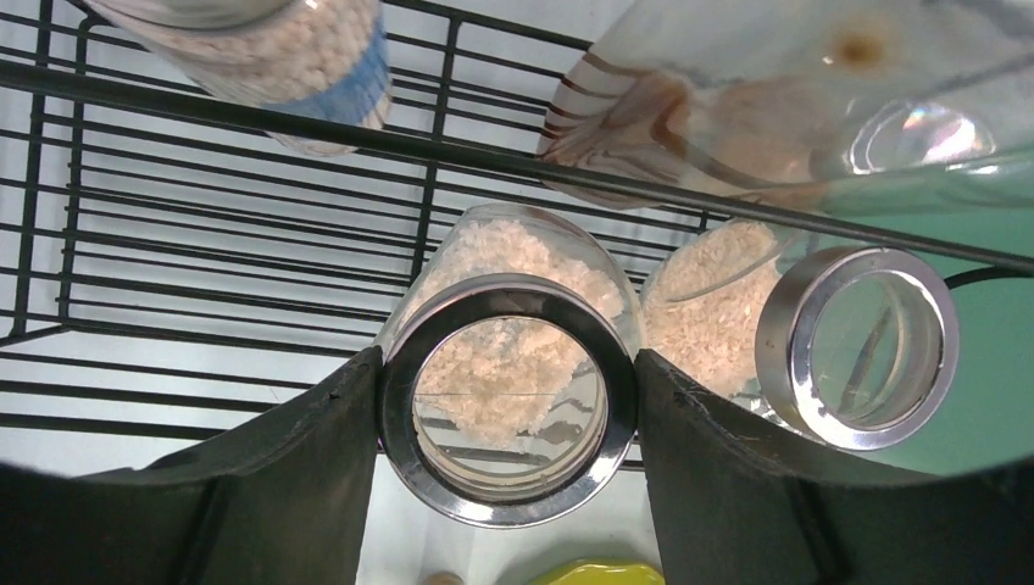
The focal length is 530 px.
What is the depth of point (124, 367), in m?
0.35
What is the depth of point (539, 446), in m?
0.15
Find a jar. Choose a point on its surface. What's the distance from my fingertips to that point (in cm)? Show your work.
Where the fingertips would meet: at (514, 360), depth ≈ 14.9 cm
Jar: at (511, 335), depth ≈ 14.4 cm
Forward = object depth − fingertip depth = 14.4 − 14.9 = -0.5 cm
Right of the fingertips ≈ -0.1 cm
Down from the fingertips ≈ -0.7 cm
Straight-line distance = √(forward² + right² + down²) = √((-0.5)² + (-0.1)² + (-0.7)²) = 0.9 cm
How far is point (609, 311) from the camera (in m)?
0.14
